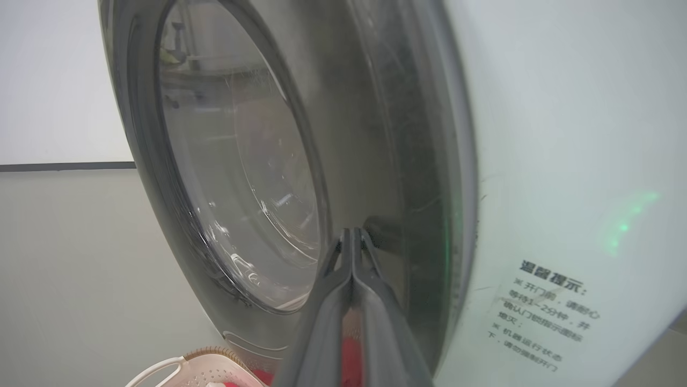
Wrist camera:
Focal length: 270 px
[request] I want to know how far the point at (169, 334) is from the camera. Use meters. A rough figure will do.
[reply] That's 0.57m.
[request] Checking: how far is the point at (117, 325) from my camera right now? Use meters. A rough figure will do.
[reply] Roughly 0.58m from the viewpoint.
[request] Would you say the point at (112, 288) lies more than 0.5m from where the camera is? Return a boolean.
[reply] True
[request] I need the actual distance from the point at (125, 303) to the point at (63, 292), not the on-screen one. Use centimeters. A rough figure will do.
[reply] Best guess: 17cm.
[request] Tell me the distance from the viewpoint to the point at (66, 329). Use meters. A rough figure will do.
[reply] It's 0.56m away.
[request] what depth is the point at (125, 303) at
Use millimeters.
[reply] Roughly 626mm from the viewpoint.
